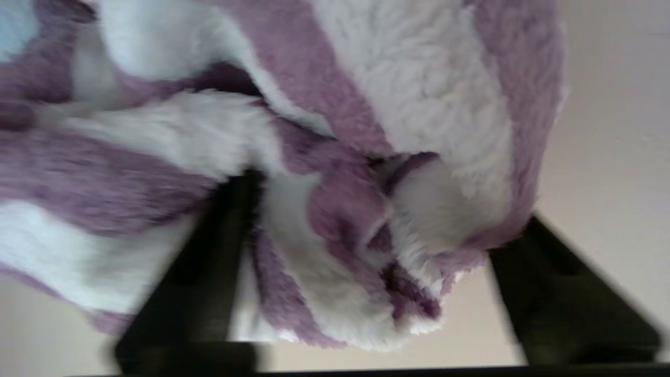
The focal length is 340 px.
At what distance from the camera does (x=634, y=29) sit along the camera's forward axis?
123 millimetres

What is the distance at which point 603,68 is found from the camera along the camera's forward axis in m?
0.129

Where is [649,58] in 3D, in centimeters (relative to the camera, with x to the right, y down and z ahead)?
(11.8, -5.0, 12.6)

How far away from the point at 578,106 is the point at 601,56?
0.062 ft

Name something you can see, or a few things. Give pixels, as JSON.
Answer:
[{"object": "towel", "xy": [335, 156]}]

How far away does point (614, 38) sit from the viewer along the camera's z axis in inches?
4.91

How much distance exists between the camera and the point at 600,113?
0.135 meters

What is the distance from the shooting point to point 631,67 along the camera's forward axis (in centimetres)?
12.8

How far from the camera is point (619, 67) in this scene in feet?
0.421

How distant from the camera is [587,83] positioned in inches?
5.18

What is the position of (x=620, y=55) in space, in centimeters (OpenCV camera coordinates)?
(10.8, -5.1, 12.7)

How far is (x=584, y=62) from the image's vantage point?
12.9cm
